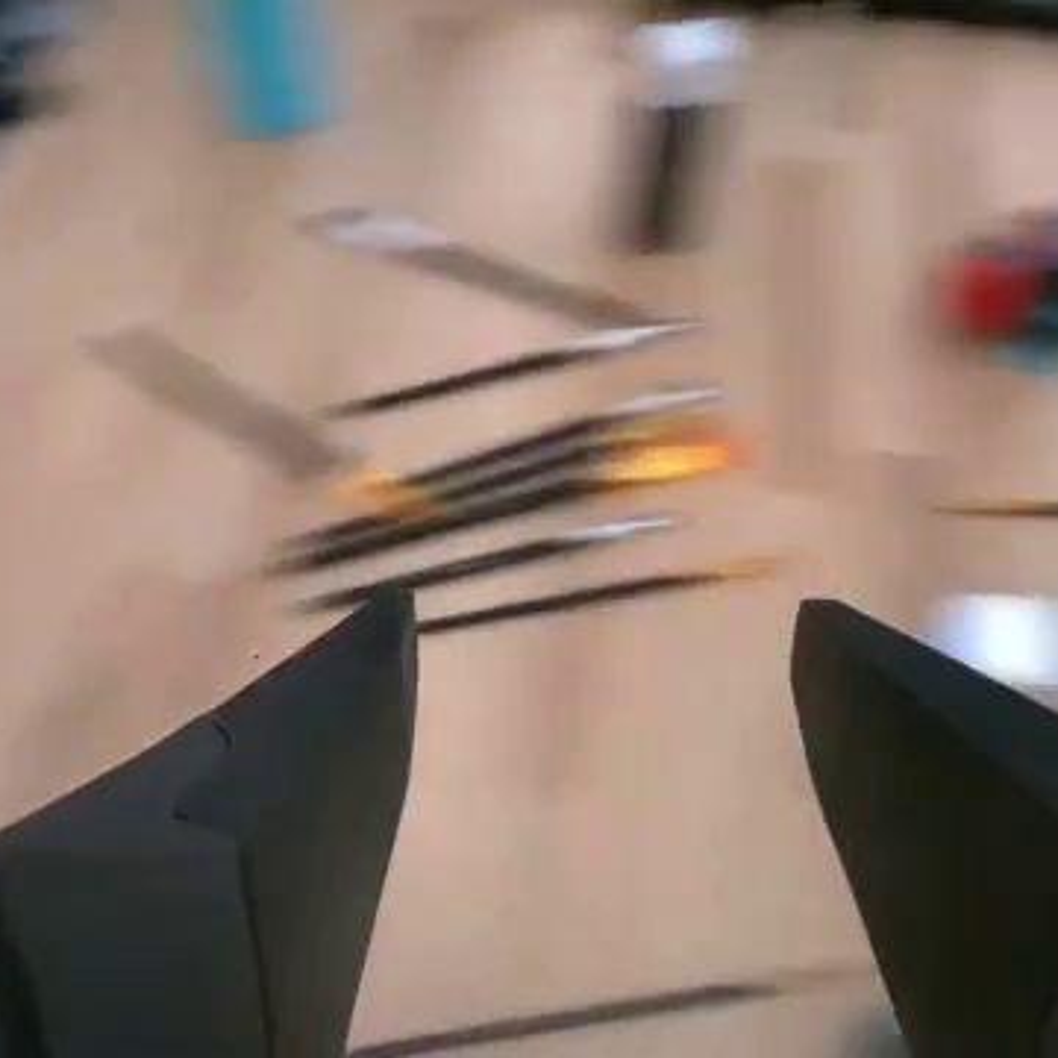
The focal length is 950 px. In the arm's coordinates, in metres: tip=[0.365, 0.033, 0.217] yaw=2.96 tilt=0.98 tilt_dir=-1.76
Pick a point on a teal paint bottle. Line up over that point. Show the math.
Teal paint bottle: at (268, 45)
Spot straight below the gripper: (551, 1018)
Gap right in the picture ≈ -0.133 m
Gap up in the picture ≈ 0.389 m
Picture right, in the arm's axes = (cos(yaw), sin(yaw)) = (cos(2.96), sin(2.96)) = (-0.984, 0.181)
Picture up, in the arm's axes = (-sin(yaw), cos(yaw)) = (-0.181, -0.984)
Move = gap right × picture right + gap up × picture up = -0.133 × (-0.984, 0.181) + 0.389 × (-0.181, -0.984) = (0.060, -0.407) m
Goal = tip + move = (0.365, 0.033) + (0.060, -0.407) = (0.425, -0.374) m
Distance to move = √(0.060² + (-0.407)²) = 0.411 m
Lined up to begin with (within 0.02 m)? 0.411 ≥ 0.02, so no
